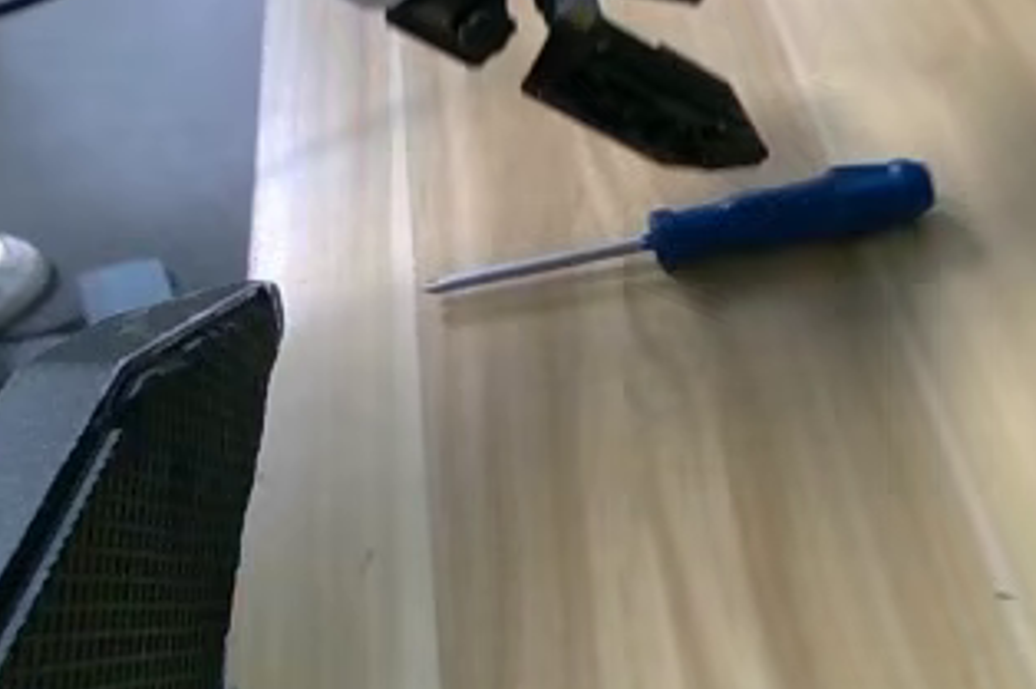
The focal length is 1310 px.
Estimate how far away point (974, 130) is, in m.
0.429
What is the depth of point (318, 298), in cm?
41.1
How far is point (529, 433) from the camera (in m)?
0.366
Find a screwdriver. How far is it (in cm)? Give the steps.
Pixel: (856, 199)
Edge pixels: (432, 281), (931, 185)
Span in the image = √((931 − 432)² + (281 − 185)²) = 508 px
Real span ≈ 15.5 cm
Depth = focal length × real span ÷ span in the image = 1310 × 15.5 ÷ 508 = 40.0 cm
